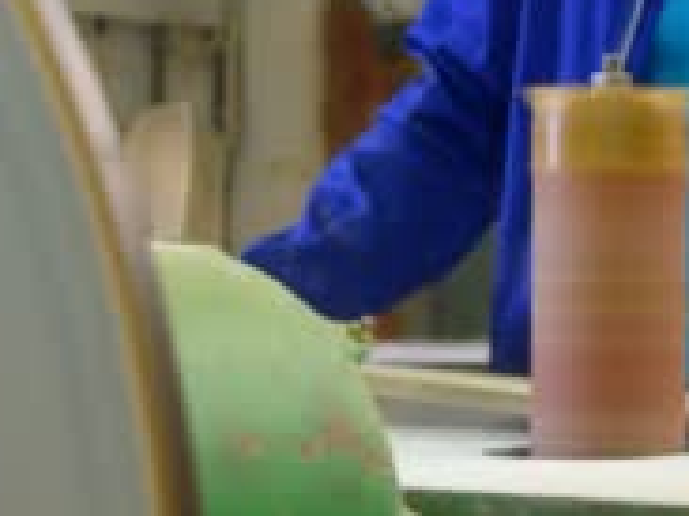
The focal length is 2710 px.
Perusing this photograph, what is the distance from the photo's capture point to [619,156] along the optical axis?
51.0 inches

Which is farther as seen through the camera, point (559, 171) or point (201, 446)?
point (559, 171)

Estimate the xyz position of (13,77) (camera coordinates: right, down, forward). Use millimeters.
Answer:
(-71, -39, 594)

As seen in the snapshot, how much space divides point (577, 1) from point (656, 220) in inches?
23.4

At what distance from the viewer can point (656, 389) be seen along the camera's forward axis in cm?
132

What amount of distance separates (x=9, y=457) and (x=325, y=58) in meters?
4.67

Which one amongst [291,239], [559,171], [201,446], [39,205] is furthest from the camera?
[291,239]

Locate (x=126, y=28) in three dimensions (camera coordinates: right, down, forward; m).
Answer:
(-0.39, -0.41, 4.89)

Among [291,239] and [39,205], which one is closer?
[39,205]

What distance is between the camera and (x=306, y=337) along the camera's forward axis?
0.87m

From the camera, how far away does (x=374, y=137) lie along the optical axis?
6.54ft

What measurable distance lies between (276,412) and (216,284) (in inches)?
3.0

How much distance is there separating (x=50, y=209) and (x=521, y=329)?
1296 mm

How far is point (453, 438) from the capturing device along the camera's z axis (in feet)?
4.71

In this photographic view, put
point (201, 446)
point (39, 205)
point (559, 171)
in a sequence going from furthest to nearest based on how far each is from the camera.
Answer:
1. point (559, 171)
2. point (201, 446)
3. point (39, 205)

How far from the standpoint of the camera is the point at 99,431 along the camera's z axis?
59 centimetres

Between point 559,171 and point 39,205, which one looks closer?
point 39,205

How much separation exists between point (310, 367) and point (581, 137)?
1.53 ft

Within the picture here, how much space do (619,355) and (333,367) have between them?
1.55 feet

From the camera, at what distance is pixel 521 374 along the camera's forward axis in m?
1.80

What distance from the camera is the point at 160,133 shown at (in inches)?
53.9

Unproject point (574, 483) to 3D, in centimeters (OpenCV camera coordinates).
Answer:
(10, 9, 114)

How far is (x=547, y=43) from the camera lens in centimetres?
194
